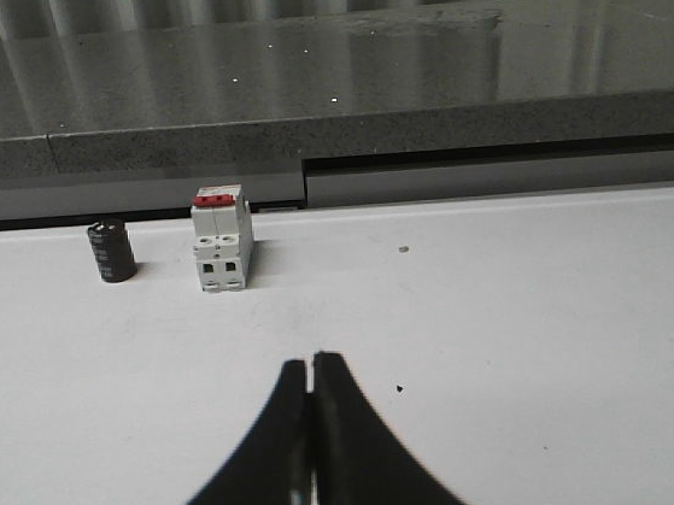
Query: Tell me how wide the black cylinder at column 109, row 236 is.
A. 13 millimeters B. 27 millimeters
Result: B.
